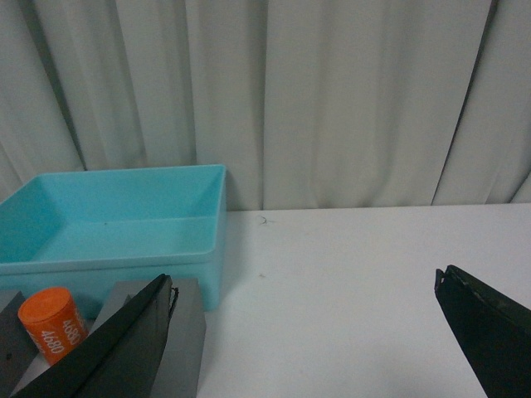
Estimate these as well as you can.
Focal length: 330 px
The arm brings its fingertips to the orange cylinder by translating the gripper 0.218 m left, 0.191 m down and 0.143 m forward.
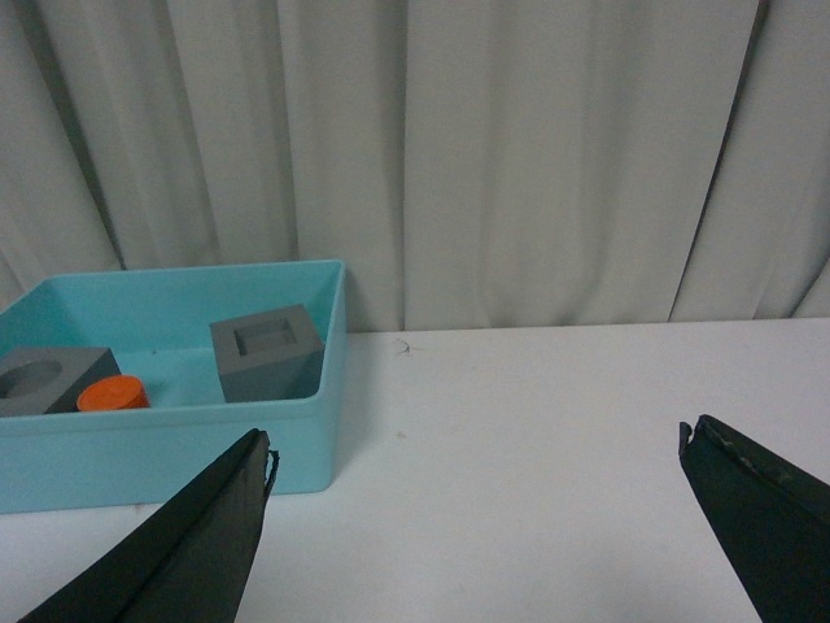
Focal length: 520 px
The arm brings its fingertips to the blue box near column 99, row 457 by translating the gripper 0.239 m left, 0.205 m down and 0.195 m forward.
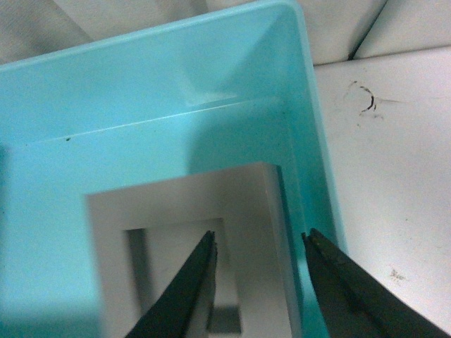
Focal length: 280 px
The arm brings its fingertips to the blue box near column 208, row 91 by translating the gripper 0.023 m left, 0.011 m up and 0.158 m forward.
